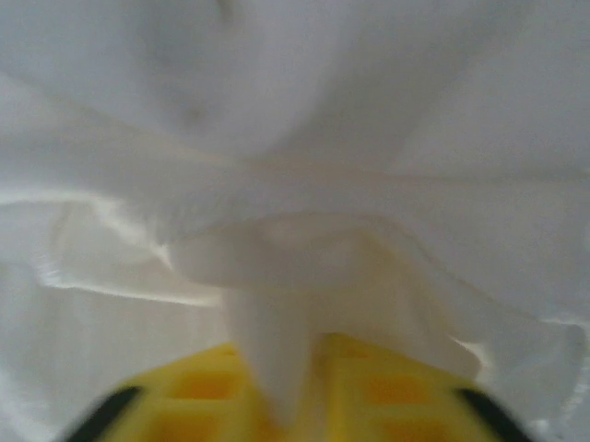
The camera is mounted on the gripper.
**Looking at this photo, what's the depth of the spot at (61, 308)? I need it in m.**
0.108 m

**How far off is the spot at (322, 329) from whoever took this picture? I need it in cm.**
9.1 cm

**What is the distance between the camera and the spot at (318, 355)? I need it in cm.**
8.5 cm

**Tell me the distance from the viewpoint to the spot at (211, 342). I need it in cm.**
10.4 cm

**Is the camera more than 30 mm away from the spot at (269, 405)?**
yes

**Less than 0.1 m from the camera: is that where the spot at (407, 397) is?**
yes

